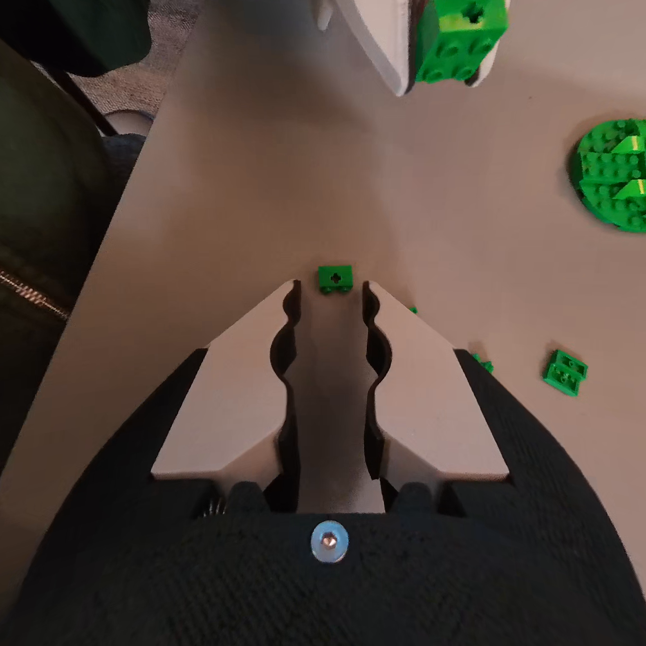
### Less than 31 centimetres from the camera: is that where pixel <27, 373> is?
Yep

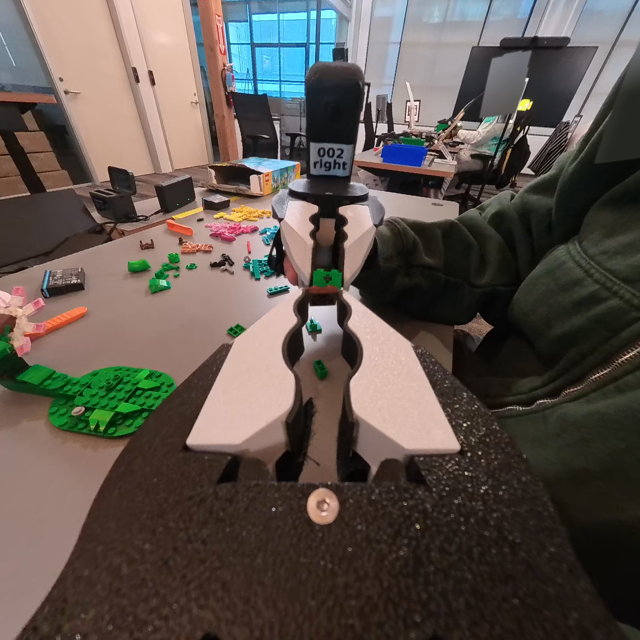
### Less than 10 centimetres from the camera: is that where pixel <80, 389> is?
Nope

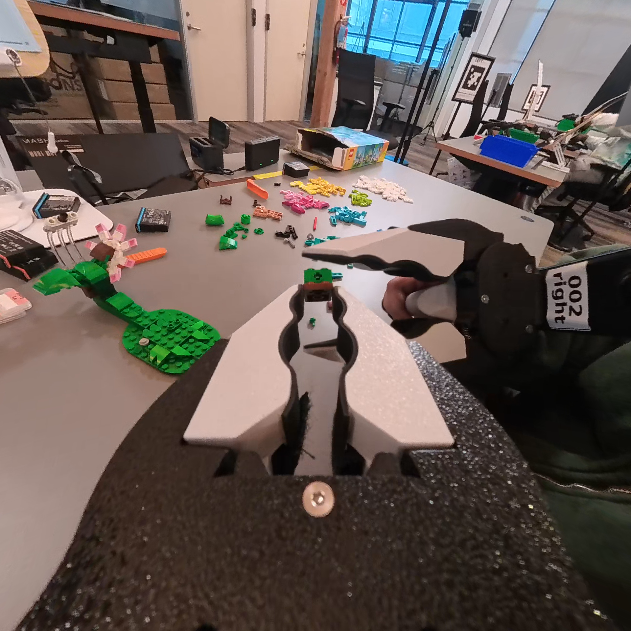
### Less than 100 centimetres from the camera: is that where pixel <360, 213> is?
Yep

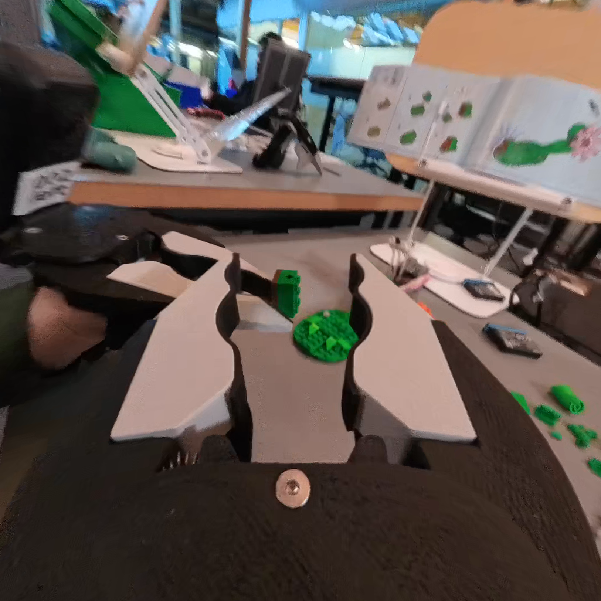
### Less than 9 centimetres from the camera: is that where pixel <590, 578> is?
Yep

